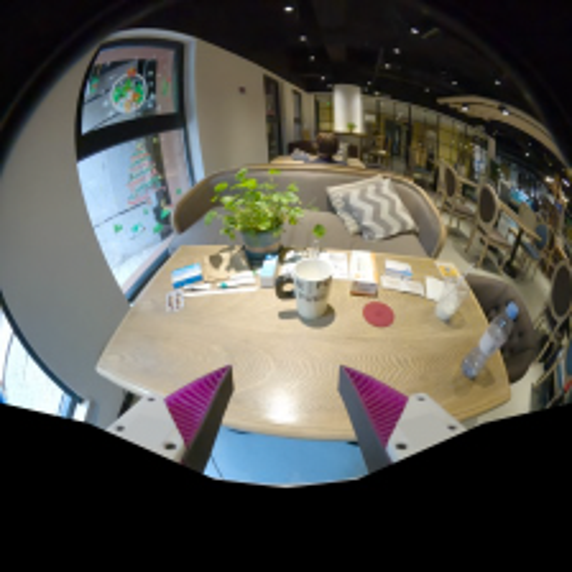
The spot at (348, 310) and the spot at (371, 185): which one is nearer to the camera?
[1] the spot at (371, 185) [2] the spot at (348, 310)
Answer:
2
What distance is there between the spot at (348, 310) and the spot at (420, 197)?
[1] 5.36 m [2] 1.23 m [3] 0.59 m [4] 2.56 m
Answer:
2
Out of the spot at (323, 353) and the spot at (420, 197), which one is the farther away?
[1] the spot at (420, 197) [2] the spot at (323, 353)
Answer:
1
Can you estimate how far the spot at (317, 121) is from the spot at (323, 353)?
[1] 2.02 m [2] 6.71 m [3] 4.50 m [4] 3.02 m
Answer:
2
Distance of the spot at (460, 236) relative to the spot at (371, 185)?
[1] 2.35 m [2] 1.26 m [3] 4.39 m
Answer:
1
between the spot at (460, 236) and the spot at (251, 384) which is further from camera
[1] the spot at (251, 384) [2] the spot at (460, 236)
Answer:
2
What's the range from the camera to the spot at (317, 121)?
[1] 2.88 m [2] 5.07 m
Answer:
2
